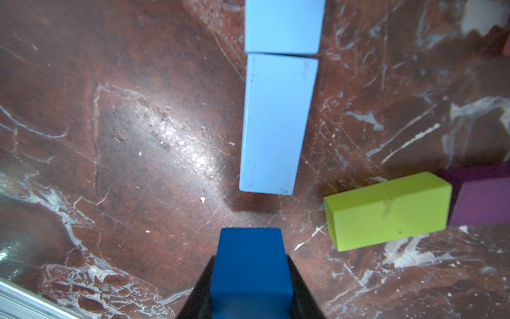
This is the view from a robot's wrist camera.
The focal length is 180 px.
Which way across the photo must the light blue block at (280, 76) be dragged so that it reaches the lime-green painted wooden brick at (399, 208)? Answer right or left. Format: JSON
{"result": "right"}
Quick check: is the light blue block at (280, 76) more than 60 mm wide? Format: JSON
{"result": false}
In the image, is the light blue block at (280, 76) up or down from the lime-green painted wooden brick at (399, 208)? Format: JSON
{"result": "up"}
